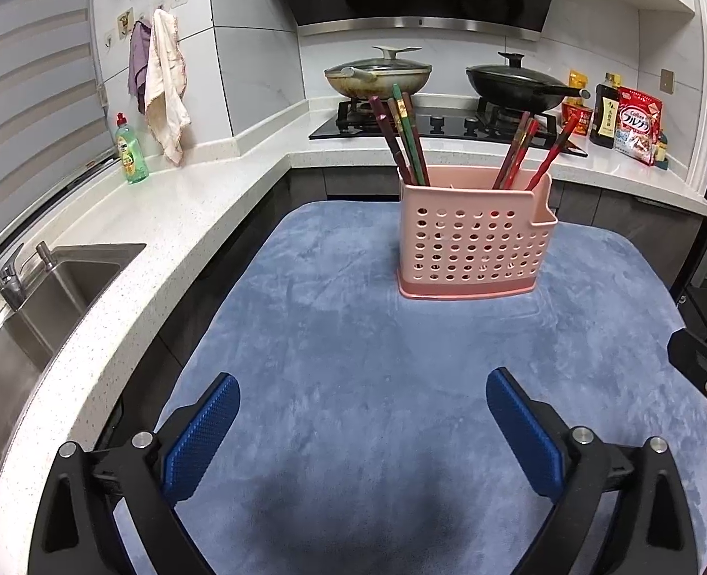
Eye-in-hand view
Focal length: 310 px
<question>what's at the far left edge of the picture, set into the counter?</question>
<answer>a metal sink</answer>
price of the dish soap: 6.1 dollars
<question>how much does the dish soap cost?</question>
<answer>6.1 dollars</answer>
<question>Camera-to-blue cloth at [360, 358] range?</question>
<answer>Approximately 12.4 inches</answer>
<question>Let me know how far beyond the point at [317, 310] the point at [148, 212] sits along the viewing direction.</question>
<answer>Approximately 6.4 inches</answer>
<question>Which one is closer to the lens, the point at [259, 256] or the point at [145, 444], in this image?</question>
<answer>The point at [145, 444]</answer>
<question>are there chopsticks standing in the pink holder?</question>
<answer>yes, there are several chopsticks in it.</answer>
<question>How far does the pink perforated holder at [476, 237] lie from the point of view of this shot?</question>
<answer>Approximately 12.2 inches</answer>
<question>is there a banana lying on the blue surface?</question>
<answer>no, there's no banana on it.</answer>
